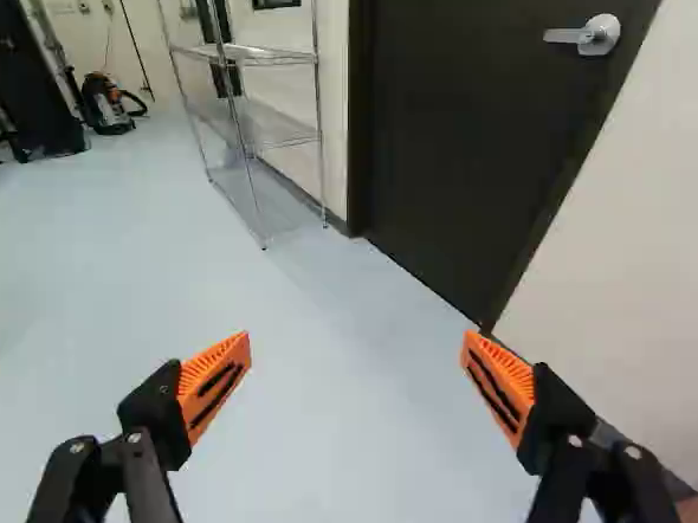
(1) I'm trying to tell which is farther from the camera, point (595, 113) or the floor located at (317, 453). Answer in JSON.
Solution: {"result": "floor located at (317, 453)"}
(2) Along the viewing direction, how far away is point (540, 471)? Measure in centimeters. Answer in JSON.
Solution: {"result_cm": 10.5}
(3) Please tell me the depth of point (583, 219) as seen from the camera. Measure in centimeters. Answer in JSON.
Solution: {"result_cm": 67.2}
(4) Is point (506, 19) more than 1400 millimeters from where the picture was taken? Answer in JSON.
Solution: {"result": false}
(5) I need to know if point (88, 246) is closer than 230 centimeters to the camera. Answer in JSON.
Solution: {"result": true}
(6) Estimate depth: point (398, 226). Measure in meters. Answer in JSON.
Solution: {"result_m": 1.374}
